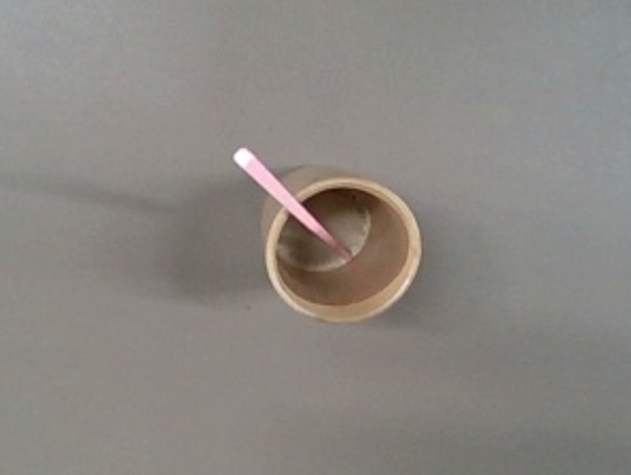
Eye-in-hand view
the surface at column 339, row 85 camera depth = 55.5 cm
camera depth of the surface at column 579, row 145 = 57.6 cm
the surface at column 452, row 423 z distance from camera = 59.9 cm
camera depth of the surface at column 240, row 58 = 54.5 cm
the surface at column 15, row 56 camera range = 53.1 cm
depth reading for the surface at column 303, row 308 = 45.1 cm
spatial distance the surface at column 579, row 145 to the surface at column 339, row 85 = 16.8 cm
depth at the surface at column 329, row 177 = 47.6 cm
